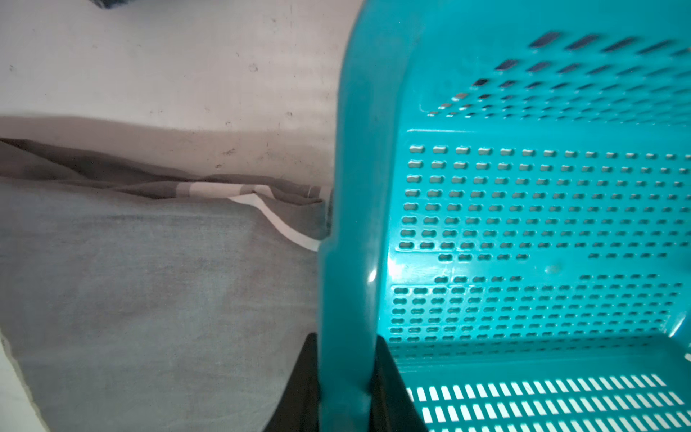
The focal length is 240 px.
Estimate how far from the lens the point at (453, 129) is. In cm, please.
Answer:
The camera is separated from the point at (453, 129) by 14.5 centimeters.
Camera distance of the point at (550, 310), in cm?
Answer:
The range from the camera to the point at (550, 310) is 19.9 centimeters.
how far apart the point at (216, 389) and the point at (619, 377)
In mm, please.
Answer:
distance from the point at (216, 389) to the point at (619, 377) is roughly 328 millimeters
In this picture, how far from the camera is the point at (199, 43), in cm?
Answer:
The point at (199, 43) is at a depth of 12.8 centimeters.
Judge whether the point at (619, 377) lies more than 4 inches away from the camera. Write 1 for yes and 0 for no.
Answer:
1
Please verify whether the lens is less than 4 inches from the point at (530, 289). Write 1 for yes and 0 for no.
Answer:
0
